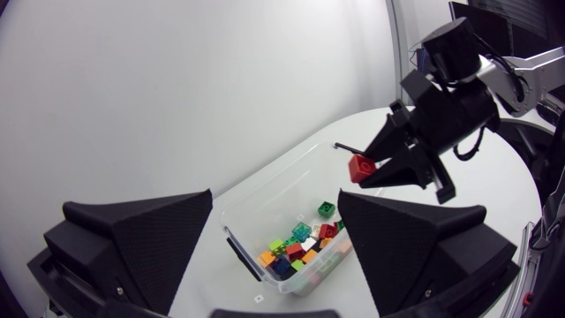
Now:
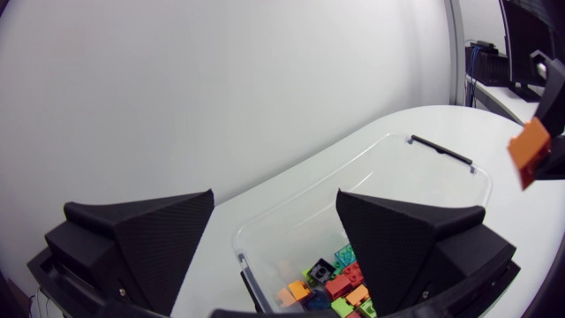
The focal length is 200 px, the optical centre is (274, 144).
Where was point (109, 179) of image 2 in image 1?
[111, 196]
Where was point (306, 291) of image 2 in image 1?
[273, 257]
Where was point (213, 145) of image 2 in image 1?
[193, 160]
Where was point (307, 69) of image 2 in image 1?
[262, 92]
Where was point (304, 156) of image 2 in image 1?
[265, 162]
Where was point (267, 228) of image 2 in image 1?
[239, 211]
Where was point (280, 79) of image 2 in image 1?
[241, 103]
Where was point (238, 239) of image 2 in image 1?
[222, 218]
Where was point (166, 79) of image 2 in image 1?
[154, 112]
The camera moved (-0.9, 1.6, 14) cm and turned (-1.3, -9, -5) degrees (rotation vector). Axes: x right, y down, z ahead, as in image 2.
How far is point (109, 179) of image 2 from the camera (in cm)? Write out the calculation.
Same point in image 1: (111, 196)
Lens distortion: too large to triangulate
Depth by eye ≈ 36.1 cm
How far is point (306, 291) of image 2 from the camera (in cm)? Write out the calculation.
Same point in image 1: (273, 257)
Lens distortion: too large to triangulate
Depth by eye ≈ 23.5 cm
